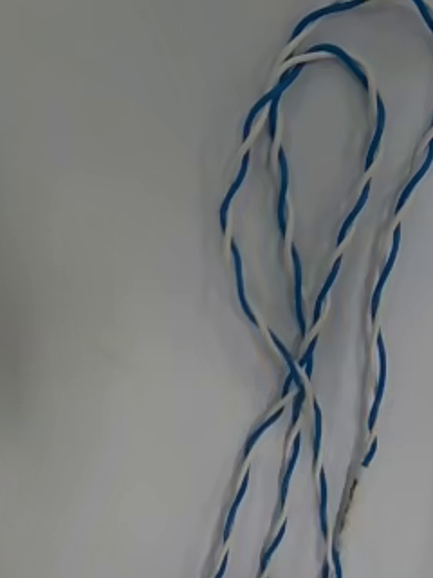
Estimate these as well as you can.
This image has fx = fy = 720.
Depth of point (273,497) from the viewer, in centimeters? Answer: approx. 14.0 cm
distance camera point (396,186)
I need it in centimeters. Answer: approx. 12.4 cm
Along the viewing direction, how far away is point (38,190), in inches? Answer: approx. 4.7 in
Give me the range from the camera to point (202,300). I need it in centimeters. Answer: approx. 12.7 cm
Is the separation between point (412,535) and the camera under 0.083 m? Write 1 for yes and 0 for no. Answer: 0
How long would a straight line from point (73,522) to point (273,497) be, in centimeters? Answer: approx. 4.0 cm
